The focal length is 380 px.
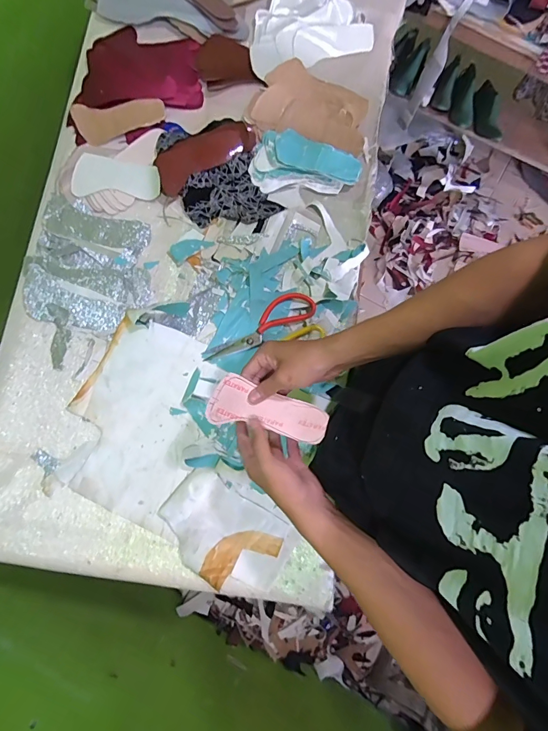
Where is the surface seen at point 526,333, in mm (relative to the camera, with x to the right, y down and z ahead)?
(177, -23, 267)

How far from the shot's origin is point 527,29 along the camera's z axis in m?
0.942

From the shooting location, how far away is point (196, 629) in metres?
1.080

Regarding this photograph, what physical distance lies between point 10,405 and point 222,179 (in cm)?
54.2

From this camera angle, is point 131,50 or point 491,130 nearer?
point 131,50

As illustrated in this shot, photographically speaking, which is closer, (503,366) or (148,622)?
(503,366)

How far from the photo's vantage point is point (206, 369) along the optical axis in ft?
2.180

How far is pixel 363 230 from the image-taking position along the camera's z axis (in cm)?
73.2

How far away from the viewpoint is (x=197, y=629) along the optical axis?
108.0 cm

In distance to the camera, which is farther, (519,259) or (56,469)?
(56,469)

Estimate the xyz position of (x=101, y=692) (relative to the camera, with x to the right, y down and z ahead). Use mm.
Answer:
(-327, 620, 724)

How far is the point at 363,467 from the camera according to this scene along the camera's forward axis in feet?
1.387

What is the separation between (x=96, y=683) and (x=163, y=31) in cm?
127.3

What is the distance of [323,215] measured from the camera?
71.8 centimetres

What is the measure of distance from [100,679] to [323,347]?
80.3 centimetres

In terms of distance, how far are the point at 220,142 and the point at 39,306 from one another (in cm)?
43.4

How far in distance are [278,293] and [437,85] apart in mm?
1149

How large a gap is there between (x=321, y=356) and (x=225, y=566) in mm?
366

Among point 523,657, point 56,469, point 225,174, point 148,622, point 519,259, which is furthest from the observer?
point 148,622

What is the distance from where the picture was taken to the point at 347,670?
4.132ft

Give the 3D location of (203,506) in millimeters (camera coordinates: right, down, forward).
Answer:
(-116, 231, 624)

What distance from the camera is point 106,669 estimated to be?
77.8 centimetres

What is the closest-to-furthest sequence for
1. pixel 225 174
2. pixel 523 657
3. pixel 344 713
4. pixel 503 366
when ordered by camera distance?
pixel 523 657 < pixel 503 366 < pixel 225 174 < pixel 344 713
